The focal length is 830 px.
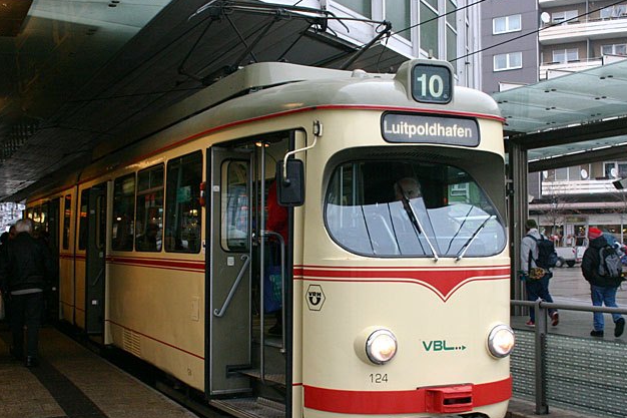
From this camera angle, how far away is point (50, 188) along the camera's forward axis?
55.7 feet

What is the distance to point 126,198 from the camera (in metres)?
10.8

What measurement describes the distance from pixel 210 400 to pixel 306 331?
62.9 inches

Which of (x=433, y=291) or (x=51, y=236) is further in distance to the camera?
(x=51, y=236)

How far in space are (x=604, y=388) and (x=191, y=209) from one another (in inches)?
170

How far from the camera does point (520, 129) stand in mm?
16148

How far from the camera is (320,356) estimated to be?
21.1 feet

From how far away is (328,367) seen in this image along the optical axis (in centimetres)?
638

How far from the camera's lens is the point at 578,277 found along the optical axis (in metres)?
37.8

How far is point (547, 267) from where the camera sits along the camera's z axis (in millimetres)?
14716

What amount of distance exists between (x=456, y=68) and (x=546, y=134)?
252 inches

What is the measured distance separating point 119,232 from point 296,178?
520cm

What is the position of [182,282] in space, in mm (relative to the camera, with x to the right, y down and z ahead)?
(-1332, 746, 8449)

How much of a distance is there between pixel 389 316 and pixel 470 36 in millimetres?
20062

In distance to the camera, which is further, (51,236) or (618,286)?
(51,236)

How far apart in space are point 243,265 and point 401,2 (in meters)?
11.4

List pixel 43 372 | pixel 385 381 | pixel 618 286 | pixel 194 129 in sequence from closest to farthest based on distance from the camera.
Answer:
pixel 385 381
pixel 194 129
pixel 43 372
pixel 618 286

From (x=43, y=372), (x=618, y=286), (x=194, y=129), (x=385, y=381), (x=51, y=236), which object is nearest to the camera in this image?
(x=385, y=381)

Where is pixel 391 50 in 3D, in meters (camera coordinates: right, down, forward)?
(1.52, -3.10, 16.33)

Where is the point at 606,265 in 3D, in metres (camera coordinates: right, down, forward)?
(4.71, 0.90, 13.29)

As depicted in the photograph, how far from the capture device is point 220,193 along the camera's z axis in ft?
25.5

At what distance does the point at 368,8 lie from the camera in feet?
54.3

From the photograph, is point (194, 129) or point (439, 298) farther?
point (194, 129)
